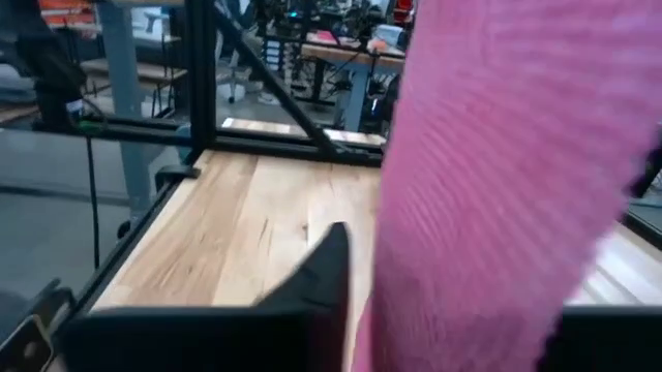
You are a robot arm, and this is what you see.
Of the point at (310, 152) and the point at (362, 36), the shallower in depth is the point at (310, 152).
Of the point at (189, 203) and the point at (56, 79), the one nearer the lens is the point at (189, 203).
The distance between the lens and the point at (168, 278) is 325 mm.
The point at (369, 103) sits 2541 mm from the camera.
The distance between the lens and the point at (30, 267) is 1274 mm.
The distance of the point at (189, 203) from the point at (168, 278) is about 140 mm.
